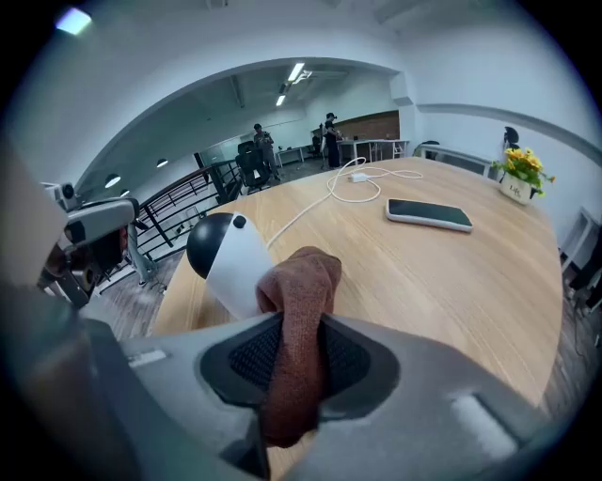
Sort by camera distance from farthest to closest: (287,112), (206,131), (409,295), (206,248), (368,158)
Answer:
(287,112) → (206,131) → (368,158) → (409,295) → (206,248)

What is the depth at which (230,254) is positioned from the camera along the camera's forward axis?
95mm

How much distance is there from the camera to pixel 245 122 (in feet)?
14.739

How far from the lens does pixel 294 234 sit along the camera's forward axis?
26.1 cm

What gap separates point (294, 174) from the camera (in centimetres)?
418.7

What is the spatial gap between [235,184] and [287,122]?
4375mm

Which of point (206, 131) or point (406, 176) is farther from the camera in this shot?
point (206, 131)

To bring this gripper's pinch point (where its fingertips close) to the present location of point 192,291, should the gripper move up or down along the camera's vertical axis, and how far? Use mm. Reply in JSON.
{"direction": "down", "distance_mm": 31}

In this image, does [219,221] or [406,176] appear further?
[406,176]

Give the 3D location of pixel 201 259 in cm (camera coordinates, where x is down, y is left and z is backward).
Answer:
(1.4, 7.7, -9.4)

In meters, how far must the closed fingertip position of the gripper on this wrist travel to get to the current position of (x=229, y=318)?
0.103

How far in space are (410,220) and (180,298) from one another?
0.413m

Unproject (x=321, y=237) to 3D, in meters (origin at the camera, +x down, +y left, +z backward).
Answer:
(-0.008, -0.030, -0.237)

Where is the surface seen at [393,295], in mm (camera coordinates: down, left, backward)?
(57, -97, -132)

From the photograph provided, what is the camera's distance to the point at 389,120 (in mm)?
2300

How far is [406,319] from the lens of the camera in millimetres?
108

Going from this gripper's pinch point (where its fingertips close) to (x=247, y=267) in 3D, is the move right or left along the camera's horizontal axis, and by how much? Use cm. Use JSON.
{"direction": "left", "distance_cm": 3.7}

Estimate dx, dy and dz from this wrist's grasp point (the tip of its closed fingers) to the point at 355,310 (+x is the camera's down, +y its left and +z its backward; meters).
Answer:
(0.017, -0.060, -0.025)

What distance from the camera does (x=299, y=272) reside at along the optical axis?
0.107 meters

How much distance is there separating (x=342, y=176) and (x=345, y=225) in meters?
0.353

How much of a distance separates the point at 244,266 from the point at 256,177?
2855mm

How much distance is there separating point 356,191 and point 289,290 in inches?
14.02

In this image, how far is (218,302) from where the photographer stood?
171mm

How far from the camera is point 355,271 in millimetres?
169

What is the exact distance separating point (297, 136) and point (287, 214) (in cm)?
685.5

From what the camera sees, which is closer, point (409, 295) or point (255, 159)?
point (409, 295)

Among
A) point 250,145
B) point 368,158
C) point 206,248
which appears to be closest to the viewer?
point 206,248
